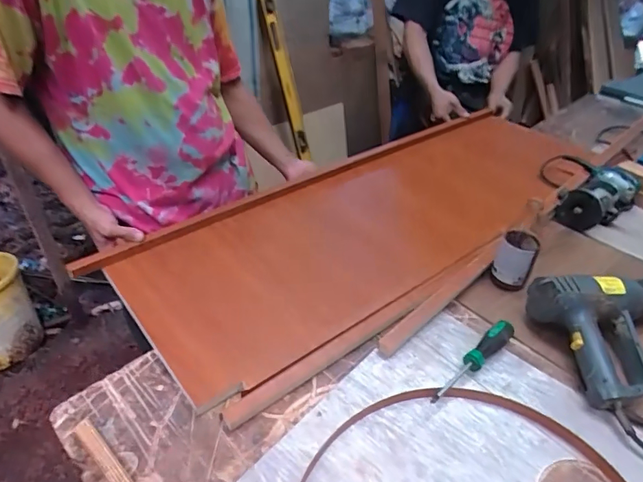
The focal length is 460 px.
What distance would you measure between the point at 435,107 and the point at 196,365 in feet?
3.204

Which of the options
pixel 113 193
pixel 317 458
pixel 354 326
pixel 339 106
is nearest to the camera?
pixel 317 458

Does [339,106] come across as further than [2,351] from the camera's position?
Yes

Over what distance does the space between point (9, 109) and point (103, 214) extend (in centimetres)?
21.9

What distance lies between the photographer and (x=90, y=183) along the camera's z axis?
0.857 metres

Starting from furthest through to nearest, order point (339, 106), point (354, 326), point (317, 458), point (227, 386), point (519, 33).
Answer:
1. point (339, 106)
2. point (519, 33)
3. point (354, 326)
4. point (227, 386)
5. point (317, 458)

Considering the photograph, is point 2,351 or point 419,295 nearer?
point 419,295

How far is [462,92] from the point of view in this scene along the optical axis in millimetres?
1459

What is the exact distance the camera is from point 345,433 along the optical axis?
57.1 centimetres

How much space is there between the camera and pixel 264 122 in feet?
3.399

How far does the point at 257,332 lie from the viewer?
27.48 inches

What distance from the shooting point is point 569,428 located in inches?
23.34

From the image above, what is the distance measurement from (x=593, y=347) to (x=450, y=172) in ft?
1.730

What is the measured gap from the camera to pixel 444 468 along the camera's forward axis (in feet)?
1.792

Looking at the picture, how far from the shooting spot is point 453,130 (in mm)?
1248

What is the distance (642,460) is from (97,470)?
0.653 metres

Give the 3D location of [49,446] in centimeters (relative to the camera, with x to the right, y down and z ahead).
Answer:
(-81.7, 61.8, 136.8)

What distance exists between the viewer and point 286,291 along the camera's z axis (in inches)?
30.32

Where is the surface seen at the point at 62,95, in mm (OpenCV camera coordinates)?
(-449, -253, 789)

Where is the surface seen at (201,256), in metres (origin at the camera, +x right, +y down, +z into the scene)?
(-0.221, 0.029, 0.839)

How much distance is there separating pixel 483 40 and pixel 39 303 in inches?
80.14

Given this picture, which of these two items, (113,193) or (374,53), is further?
(374,53)

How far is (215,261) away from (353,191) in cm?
32.4
